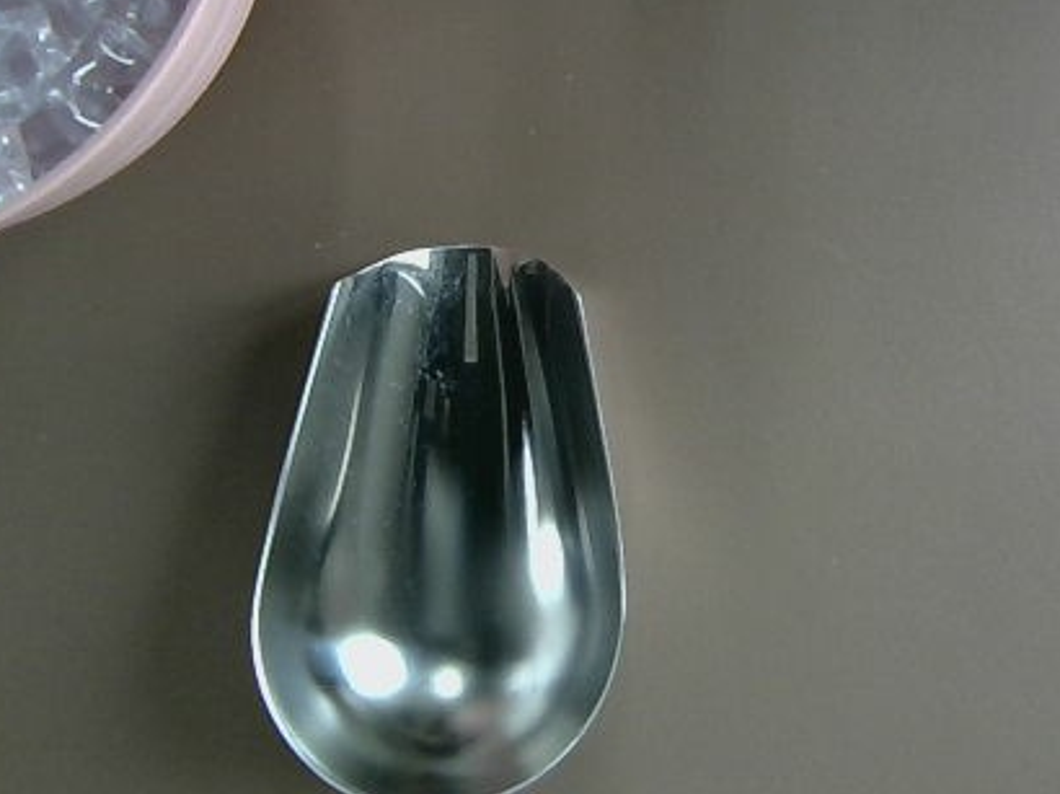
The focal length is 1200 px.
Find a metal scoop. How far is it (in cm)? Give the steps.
Pixel: (438, 544)
Edges: (259, 562), (624, 562)
Size in the image = 624 - 259 = 365 px
True size ~ 9.6 cm
Distance from the camera = focal length * true size / size in the image = 1200 * 9.6 / 365 = 31.6 cm
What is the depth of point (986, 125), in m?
0.348
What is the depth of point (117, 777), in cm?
35.0
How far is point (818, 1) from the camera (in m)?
0.350
